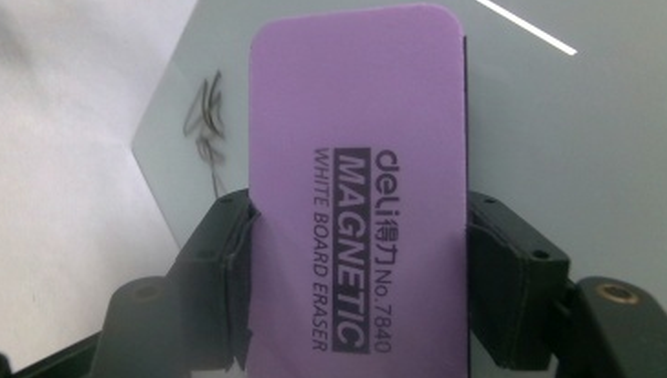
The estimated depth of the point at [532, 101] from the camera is four inches.
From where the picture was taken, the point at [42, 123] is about nine inches away.
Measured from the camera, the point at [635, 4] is four inches away.
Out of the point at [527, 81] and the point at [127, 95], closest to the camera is the point at [527, 81].
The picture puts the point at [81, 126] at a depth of nine inches.
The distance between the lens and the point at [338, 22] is three inches.
